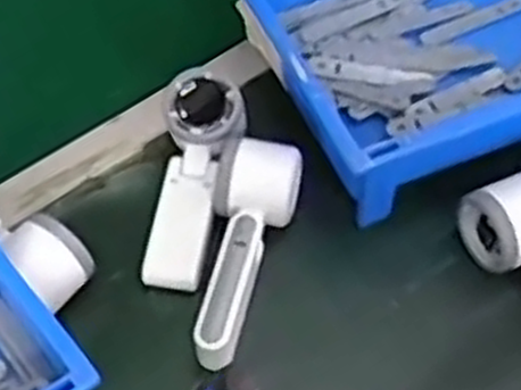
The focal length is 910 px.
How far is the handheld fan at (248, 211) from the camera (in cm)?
62.3
